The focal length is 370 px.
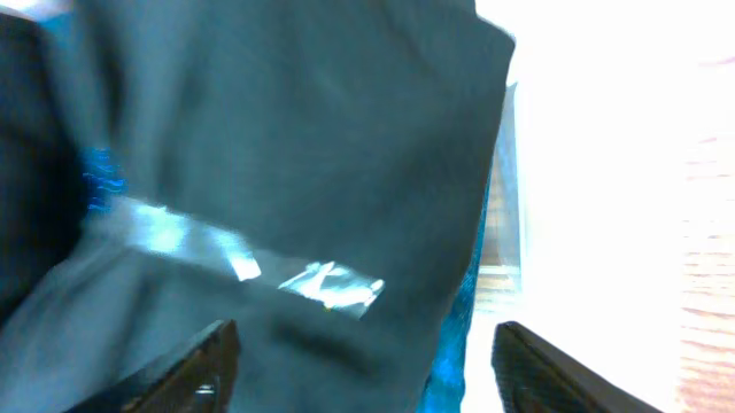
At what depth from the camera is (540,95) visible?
20.1 centimetres

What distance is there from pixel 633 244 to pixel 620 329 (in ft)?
0.158

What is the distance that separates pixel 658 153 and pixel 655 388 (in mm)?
128

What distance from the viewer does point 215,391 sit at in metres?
0.084

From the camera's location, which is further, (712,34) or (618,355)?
(618,355)

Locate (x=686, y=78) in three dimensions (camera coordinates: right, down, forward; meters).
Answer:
(0.157, -0.062, 0.180)

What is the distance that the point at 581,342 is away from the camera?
0.211 meters

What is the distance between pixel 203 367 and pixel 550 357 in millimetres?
69

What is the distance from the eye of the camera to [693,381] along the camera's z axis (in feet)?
0.643

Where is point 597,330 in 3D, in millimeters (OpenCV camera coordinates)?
(131, 71, 207)

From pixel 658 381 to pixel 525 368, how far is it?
18.8 centimetres

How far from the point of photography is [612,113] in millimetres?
191

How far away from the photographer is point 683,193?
186 millimetres

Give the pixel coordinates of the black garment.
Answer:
[298,149]

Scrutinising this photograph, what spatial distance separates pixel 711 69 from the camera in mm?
177

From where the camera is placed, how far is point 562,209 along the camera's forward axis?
0.205 m
